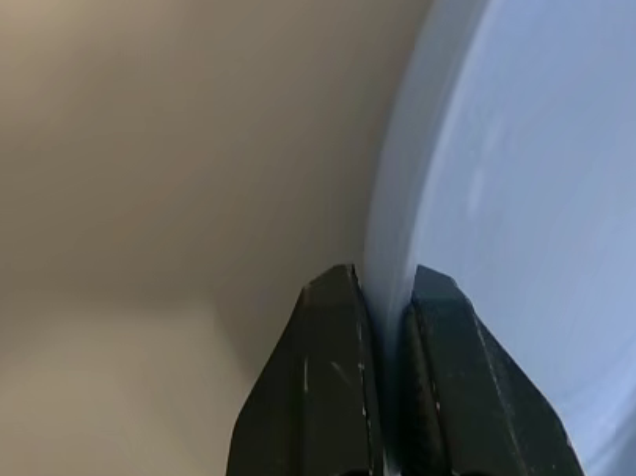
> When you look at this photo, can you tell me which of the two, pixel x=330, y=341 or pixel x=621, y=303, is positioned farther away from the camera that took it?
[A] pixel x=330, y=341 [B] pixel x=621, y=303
[B]
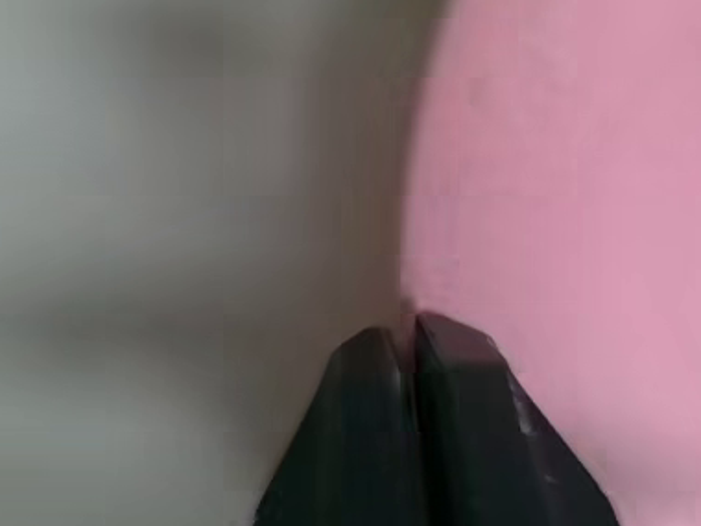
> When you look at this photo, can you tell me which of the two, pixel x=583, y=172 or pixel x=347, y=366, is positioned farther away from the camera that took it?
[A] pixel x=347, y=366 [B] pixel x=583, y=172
[B]
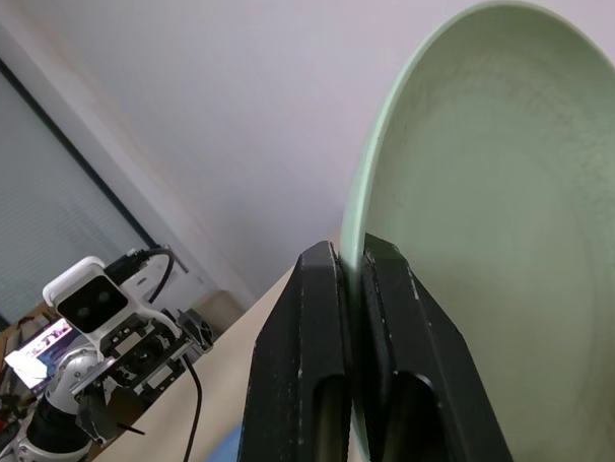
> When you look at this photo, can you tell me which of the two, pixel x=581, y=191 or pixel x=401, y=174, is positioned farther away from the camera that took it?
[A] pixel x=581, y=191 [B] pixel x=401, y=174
[A]
